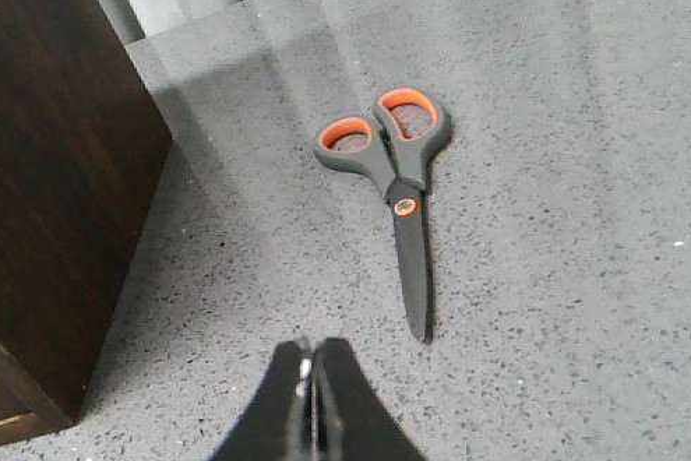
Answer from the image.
Operator: Checking alignment with the scissors at 390,147: does the arm go left or right? Reply in plain English.
Robot: Right, no doubt.
Operator: What is the depth value of the scissors at 390,147? [millimeters] Roughly is fine. Reply in plain English.
Robot: Looks like 394 millimeters.
